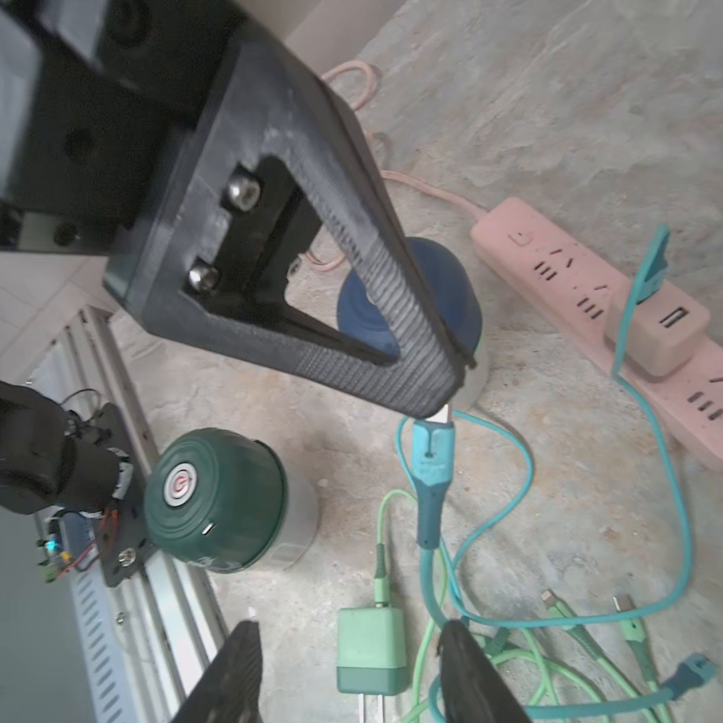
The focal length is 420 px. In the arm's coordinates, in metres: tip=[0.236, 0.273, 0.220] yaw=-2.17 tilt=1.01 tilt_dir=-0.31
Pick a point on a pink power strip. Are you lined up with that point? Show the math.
Pink power strip: pixel (718, 406)
Spot straight below the gripper: (487, 640)
Error right in the picture ≈ 0.143 m
Error up in the picture ≈ 0.108 m
Picture right, in the arm's axes = (cos(yaw), sin(yaw)) = (cos(-2.17), sin(-2.17)) = (-0.564, -0.826)
Picture up, in the arm's axes = (-sin(yaw), cos(yaw)) = (0.826, -0.564)
Move = error right × picture right + error up × picture up = 0.143 × (-0.564, -0.826) + 0.108 × (0.826, -0.564) = (0.009, -0.179) m
Goal = tip + move = (0.236, 0.273) + (0.009, -0.179) = (0.245, 0.094) m
Distance to move = √(0.009² + (-0.179)²) = 0.179 m
Lined up (within 0.02 m)? 0.179 ≥ 0.02, so no
